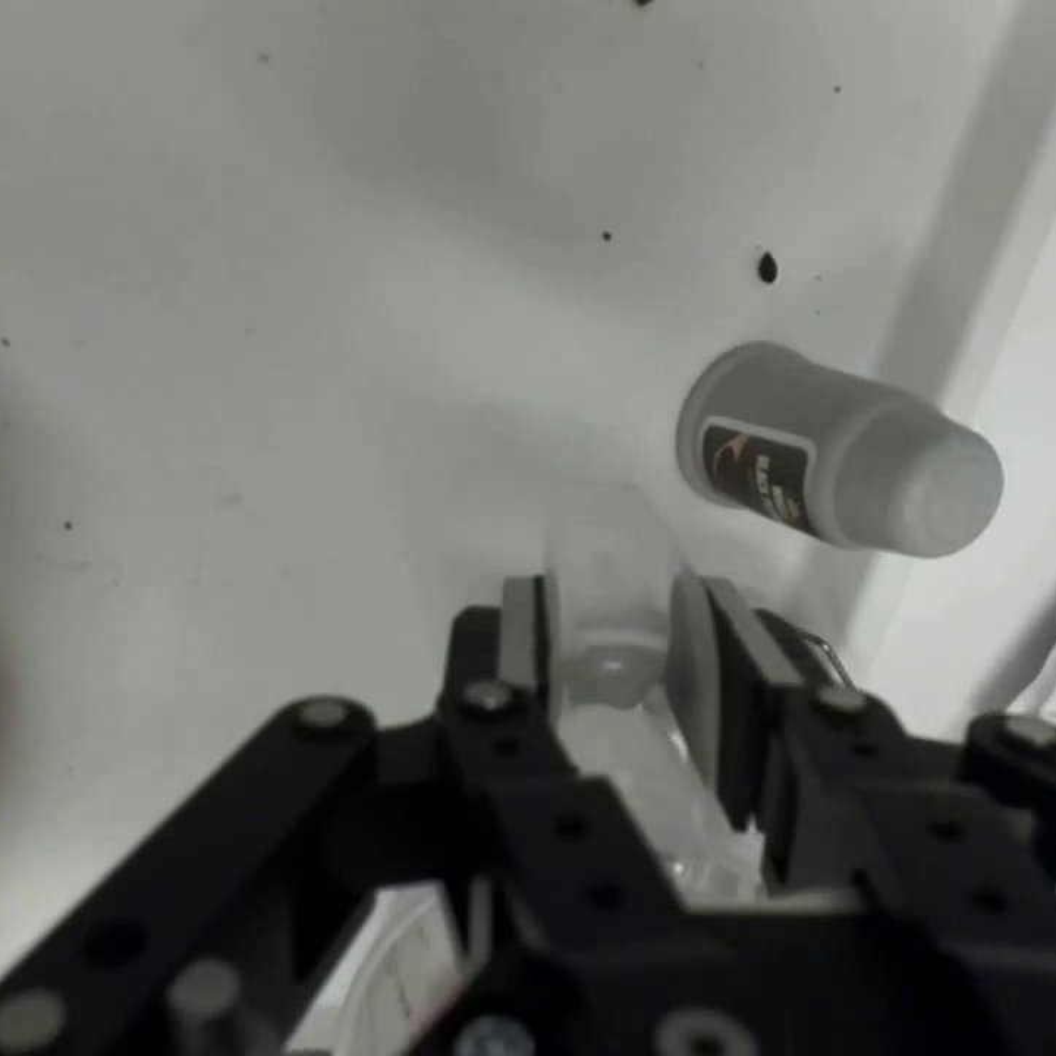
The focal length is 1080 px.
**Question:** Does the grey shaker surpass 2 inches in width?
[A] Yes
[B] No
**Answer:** B

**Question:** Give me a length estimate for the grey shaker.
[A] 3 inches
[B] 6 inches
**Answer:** A

